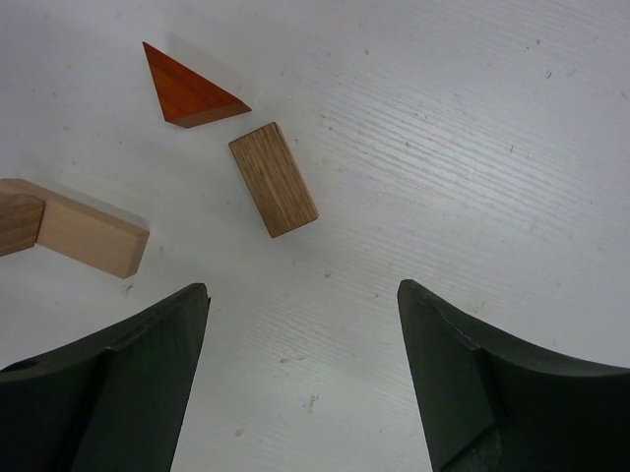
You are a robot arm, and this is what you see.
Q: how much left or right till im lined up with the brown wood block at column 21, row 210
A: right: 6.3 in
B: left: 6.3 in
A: B
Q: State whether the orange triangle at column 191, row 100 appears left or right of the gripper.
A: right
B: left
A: B
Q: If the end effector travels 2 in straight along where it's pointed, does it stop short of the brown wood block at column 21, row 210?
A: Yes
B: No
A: A
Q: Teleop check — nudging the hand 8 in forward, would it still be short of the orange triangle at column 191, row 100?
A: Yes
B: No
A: B
